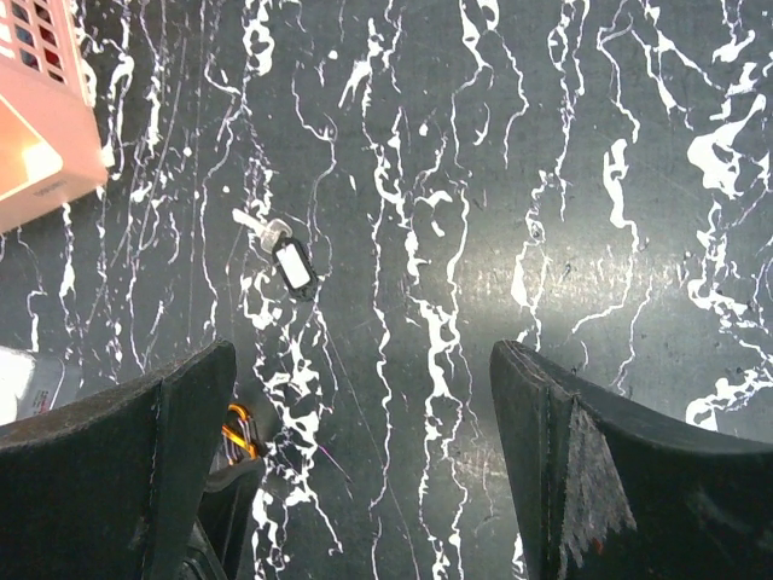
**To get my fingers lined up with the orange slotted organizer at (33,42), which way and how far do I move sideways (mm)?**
Left by 263 mm

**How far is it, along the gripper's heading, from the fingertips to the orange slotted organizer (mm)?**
307 mm

